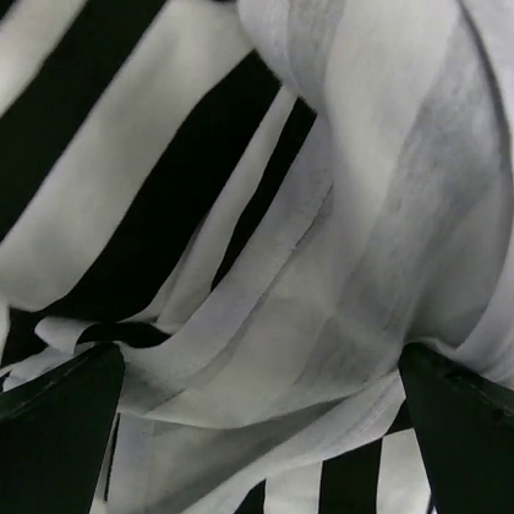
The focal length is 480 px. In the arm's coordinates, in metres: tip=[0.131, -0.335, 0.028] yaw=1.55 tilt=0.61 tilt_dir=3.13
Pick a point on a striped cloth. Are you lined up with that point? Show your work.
Striped cloth: pixel (82, 147)
Spot straight below the gripper: (264, 360)
Gap right in the image ~ -0.042 m
Gap up in the image ~ 0.061 m
Image right, in the arm's axes = (cos(yaw), sin(yaw)) = (cos(1.55), sin(1.55)) = (0.021, 1.000)
Image up, in the arm's axes = (-sin(yaw), cos(yaw)) = (-1.000, 0.021)
Move = gap right * image right + gap up * image up = -0.042 * (0.021, 1.000) + 0.061 * (-1.000, 0.021) = (-0.062, -0.041) m
Goal = tip + move = (0.131, -0.335) + (-0.062, -0.041) = (0.069, -0.376) m
Distance to move = sqrt((-0.062)**2 + (-0.041)**2) = 0.074 m
Lined up (within 0.02 m)? 0.074 >= 0.02, so no
